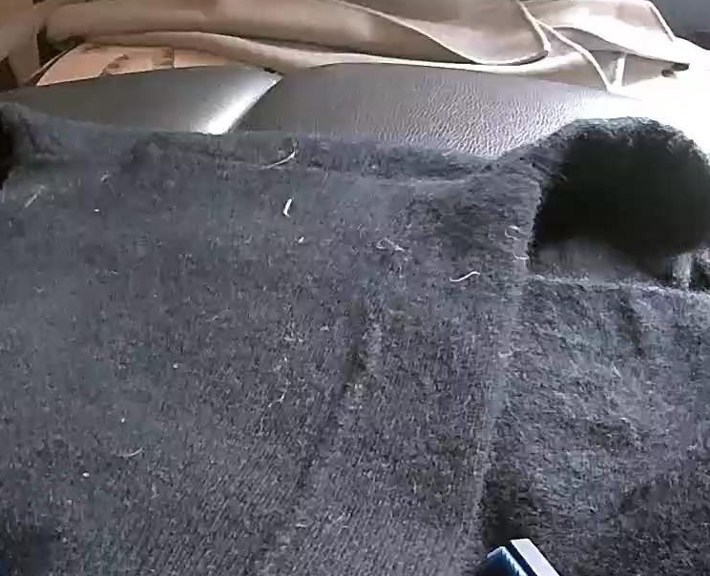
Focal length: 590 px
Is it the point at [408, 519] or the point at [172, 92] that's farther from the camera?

The point at [172, 92]

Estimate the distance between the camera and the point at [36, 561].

0.09 m

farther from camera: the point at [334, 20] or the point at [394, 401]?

The point at [334, 20]

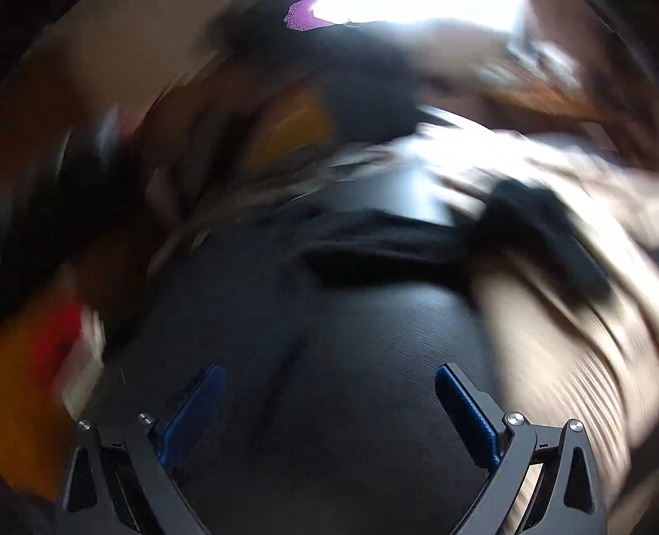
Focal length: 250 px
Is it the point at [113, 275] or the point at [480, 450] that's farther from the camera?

The point at [113, 275]

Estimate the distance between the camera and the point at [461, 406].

0.08 m

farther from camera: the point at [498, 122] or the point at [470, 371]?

The point at [498, 122]

